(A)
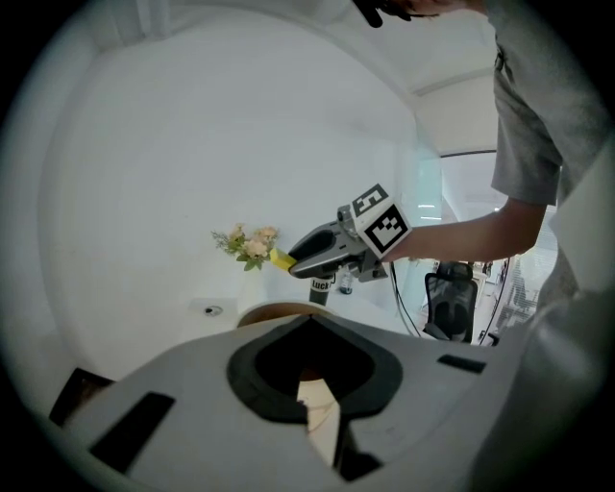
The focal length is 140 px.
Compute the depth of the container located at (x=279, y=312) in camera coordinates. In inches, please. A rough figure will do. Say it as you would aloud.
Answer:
ten inches
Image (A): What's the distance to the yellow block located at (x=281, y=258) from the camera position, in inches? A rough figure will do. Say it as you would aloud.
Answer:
nine inches
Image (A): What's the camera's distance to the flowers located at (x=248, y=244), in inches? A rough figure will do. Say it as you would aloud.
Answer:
fifteen inches
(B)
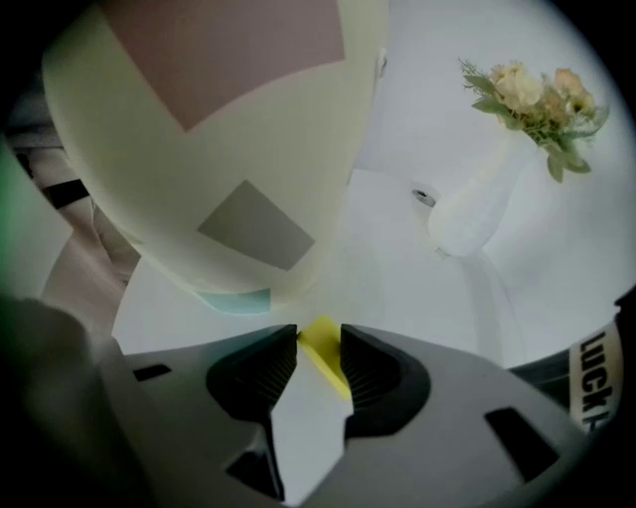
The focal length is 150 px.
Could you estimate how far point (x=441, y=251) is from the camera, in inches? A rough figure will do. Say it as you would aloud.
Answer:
eight inches
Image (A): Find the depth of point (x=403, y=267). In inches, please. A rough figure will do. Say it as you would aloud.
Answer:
forty inches
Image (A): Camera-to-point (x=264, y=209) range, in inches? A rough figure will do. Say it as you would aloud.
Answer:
twenty-one inches
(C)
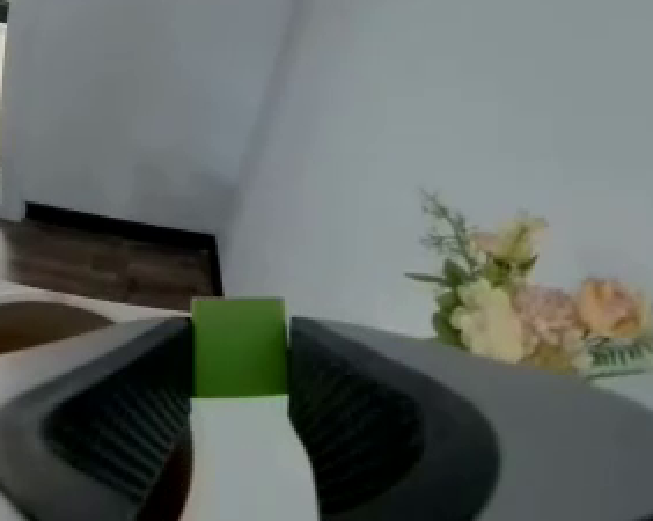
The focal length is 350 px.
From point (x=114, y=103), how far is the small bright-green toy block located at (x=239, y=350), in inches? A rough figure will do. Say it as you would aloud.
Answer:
fifty-three inches
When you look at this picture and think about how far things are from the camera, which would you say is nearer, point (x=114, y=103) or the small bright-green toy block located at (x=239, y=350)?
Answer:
the small bright-green toy block located at (x=239, y=350)
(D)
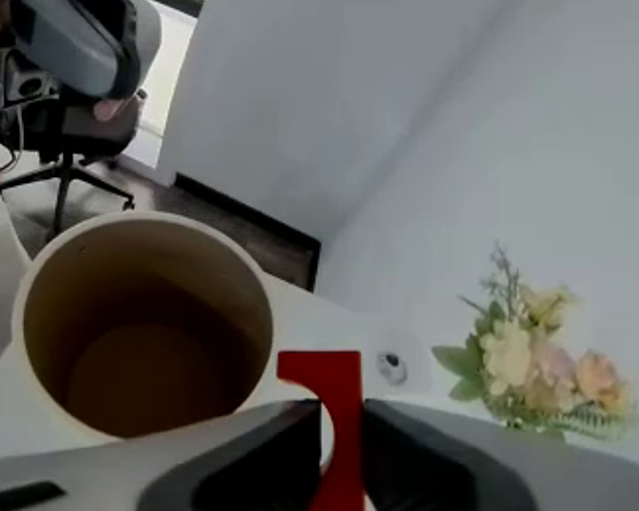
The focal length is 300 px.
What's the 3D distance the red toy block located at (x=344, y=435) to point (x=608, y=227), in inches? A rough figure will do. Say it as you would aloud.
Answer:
seventeen inches
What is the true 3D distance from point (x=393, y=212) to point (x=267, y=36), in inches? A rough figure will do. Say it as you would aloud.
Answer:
thirty-six inches
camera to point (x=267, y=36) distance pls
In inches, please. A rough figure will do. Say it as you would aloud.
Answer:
forty-two inches
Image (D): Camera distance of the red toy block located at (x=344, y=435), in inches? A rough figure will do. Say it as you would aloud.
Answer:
four inches
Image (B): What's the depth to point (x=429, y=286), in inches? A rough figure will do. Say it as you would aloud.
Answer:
six inches
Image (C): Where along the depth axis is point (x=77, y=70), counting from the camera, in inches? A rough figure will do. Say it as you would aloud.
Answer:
thirty-six inches
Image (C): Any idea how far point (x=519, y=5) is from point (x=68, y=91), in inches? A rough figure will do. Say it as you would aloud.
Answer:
fifty-five inches
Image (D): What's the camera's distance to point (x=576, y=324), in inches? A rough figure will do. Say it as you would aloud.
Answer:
twelve inches
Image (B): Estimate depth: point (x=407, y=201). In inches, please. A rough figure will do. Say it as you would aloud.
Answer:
eleven inches
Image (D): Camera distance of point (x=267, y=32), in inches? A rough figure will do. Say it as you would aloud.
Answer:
forty-two inches
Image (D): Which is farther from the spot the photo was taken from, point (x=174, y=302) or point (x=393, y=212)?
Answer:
point (x=393, y=212)
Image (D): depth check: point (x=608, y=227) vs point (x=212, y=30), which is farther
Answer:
point (x=212, y=30)
